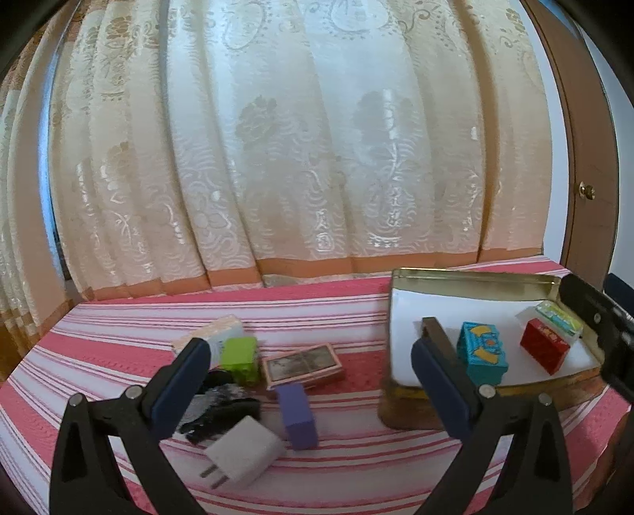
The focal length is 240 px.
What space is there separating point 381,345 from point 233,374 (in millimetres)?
157

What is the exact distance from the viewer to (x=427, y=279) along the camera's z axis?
298 millimetres

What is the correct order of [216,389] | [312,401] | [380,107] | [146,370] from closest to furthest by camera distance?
1. [216,389]
2. [312,401]
3. [146,370]
4. [380,107]

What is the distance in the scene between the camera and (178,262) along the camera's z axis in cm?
37.0

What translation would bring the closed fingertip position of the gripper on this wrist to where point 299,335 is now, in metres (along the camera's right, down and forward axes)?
(-0.012, 0.042, 0.149)

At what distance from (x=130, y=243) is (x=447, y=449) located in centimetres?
52.5

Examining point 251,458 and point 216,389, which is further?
point 216,389

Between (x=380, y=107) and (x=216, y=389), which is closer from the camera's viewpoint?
(x=216, y=389)

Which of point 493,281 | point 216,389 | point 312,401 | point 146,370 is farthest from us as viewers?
point 493,281

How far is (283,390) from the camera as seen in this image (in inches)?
6.24

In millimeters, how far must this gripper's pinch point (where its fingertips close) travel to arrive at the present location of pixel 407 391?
77

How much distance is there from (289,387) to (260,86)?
0.379m

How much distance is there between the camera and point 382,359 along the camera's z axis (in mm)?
228

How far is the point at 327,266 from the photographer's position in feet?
1.298

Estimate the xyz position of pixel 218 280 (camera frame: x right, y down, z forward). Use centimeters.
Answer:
(-15.6, 1.6, 39.2)

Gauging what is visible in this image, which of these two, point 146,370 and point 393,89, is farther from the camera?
point 393,89

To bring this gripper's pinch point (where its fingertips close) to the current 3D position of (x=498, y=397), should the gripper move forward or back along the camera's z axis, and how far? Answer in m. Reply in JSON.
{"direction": "back", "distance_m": 0.075}

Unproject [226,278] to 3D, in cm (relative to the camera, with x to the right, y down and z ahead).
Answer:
(-14.0, 1.3, 39.1)

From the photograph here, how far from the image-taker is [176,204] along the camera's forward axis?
0.324 metres

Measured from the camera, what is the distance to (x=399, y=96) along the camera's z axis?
0.275 meters

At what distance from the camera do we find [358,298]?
0.348 meters

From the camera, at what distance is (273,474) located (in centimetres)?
12.5

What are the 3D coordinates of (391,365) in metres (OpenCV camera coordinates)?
(0.057, 0.066, 0.154)

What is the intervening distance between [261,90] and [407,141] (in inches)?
9.11

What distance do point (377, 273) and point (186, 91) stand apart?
429mm

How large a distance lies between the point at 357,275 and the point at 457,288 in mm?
172

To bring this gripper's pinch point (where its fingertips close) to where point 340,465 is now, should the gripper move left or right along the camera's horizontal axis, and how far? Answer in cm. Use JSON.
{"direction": "right", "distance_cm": 2.2}
